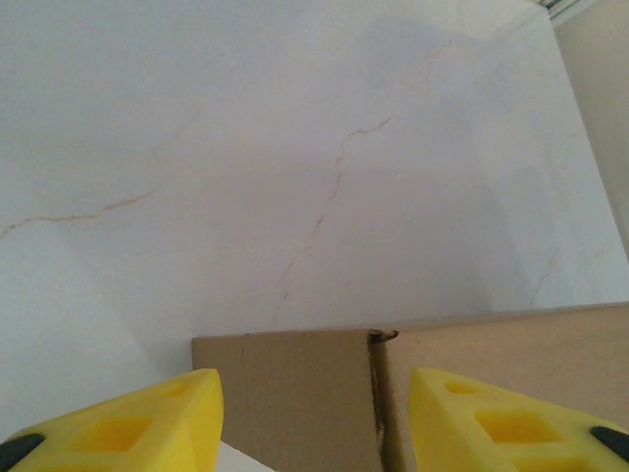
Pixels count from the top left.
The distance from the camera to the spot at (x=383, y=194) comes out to 34.8 cm.
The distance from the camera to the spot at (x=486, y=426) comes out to 7.1 cm.
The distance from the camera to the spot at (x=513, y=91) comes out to 51.5 cm.
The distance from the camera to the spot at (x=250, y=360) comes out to 17.4 cm.
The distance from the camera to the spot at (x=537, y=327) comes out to 14.1 cm.
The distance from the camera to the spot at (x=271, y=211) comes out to 28.5 cm.
